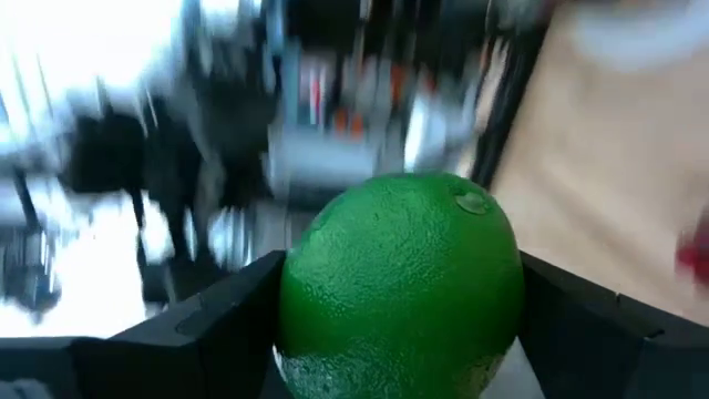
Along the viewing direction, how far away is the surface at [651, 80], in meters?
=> ~0.356 m
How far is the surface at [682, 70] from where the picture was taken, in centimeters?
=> ~32.6 cm
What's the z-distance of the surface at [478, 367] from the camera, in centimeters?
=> ~8.2 cm
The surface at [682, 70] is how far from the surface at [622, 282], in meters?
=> ~0.207 m
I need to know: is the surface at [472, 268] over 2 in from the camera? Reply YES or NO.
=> YES
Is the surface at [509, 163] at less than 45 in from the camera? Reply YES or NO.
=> YES
